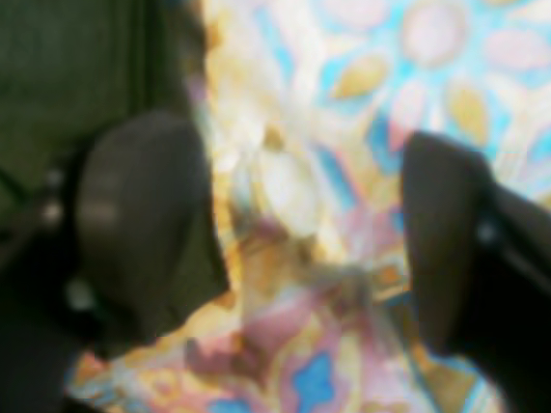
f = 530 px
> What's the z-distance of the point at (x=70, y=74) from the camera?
0.145 m
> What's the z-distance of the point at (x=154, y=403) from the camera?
0.190 m
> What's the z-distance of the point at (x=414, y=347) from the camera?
0.155 m
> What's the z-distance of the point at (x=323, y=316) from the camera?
0.162 m
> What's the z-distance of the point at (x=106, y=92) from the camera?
0.144 m
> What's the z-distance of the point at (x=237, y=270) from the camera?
0.166 m
